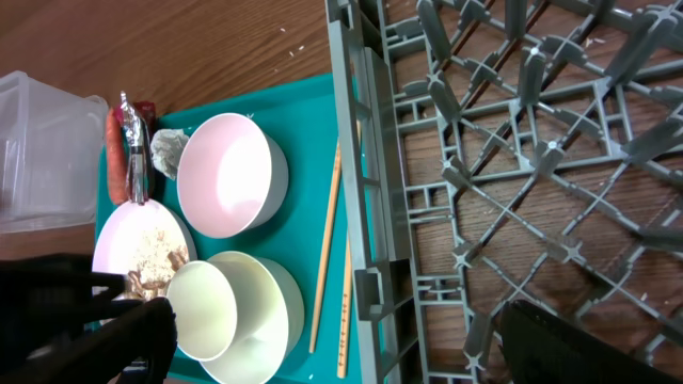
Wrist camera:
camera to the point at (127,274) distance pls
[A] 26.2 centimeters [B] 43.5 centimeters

[B]

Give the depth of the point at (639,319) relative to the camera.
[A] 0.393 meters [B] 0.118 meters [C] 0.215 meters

[C]

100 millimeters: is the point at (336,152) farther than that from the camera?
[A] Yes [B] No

[A]

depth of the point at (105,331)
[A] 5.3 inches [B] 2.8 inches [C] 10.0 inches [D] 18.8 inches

[B]

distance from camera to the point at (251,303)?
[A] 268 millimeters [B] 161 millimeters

[A]

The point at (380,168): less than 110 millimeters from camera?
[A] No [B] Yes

[A]

